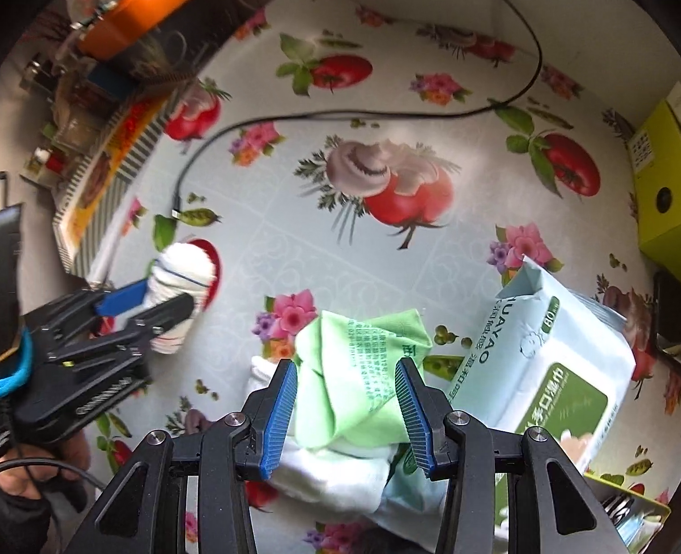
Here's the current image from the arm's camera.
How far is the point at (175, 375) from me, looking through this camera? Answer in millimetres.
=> Approx. 198 mm.
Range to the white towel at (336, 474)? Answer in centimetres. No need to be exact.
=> Approx. 11 cm.
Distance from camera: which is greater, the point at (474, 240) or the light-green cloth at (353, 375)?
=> The point at (474, 240).
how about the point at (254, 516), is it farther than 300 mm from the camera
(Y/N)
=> N.
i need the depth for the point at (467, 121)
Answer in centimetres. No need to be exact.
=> Approx. 19 cm.
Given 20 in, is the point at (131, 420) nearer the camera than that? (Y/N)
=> Y.
